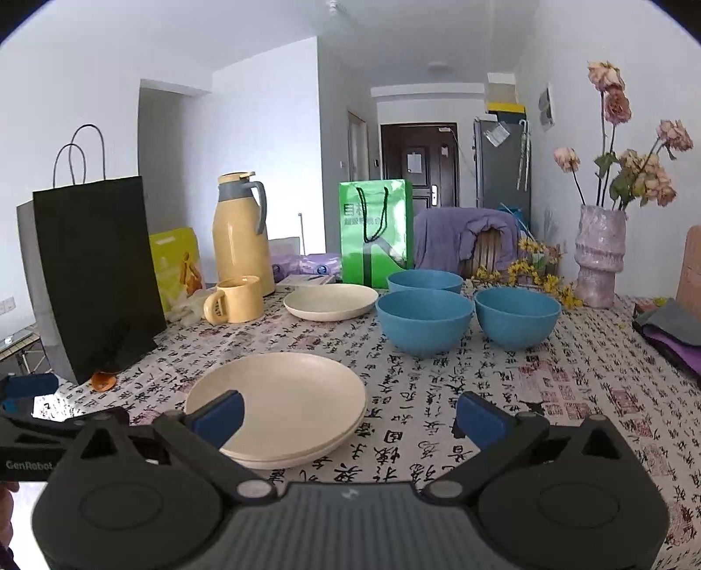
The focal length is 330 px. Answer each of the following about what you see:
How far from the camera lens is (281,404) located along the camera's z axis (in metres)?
0.38

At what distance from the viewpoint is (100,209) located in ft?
1.39

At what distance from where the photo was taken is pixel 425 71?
3254mm

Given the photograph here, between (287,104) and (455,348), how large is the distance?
3157 mm

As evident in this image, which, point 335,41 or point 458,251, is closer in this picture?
point 458,251

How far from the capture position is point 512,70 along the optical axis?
102.78 inches

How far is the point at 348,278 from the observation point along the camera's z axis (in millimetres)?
845

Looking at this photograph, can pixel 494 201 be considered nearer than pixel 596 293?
No

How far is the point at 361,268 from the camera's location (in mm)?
825

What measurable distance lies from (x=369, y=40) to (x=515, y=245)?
285.4 centimetres

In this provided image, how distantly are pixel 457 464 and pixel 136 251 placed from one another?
2.065ft

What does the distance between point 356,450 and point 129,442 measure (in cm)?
26.5

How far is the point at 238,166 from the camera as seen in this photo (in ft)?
10.08

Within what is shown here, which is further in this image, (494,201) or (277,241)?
(494,201)

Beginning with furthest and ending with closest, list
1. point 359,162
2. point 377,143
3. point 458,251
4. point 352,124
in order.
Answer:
point 377,143
point 359,162
point 352,124
point 458,251

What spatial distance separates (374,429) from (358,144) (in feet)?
13.98

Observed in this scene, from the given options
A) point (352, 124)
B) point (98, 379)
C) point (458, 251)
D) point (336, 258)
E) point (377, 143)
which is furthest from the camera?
point (377, 143)

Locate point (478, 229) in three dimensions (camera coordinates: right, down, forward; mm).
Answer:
(542, -374, 1294)

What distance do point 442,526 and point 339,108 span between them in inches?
150.64

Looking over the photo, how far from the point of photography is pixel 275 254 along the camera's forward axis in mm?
911

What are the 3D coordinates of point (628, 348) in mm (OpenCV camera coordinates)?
(499, 56, 429)

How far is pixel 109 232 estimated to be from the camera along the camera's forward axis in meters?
0.45

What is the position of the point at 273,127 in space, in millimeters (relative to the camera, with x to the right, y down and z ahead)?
(-789, -1900, 2804)
